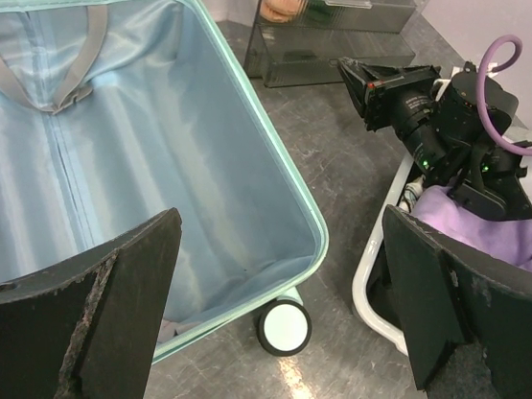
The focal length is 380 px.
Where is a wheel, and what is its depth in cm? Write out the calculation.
Position in the image: (285, 327)
Opposite edges: (258, 340), (309, 314)
Apparent size = sqrt((309 - 258)^2 + (340 - 314)^2) = 57 px
Actual size ≈ 5.8 cm
Distance from the camera = focal length * actual size / apparent size = 380 * 5.8 / 57 = 38.7 cm
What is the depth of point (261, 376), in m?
0.40
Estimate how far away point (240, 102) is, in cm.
44.7
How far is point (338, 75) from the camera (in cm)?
63.4
